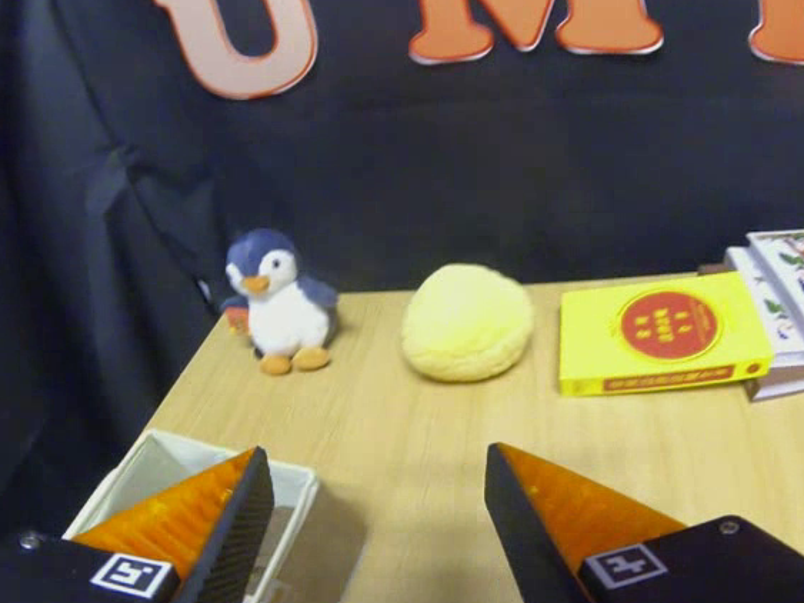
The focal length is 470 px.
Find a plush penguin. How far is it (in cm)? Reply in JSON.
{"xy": [282, 302], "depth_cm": 64.4}
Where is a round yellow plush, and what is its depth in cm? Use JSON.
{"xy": [467, 320], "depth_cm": 53.8}
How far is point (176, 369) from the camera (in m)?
1.07
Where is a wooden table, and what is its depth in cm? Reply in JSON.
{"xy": [734, 462], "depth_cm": 34.9}
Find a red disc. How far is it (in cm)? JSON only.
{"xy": [660, 335], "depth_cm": 48.3}
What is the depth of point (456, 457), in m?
0.48
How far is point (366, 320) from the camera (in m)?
0.72
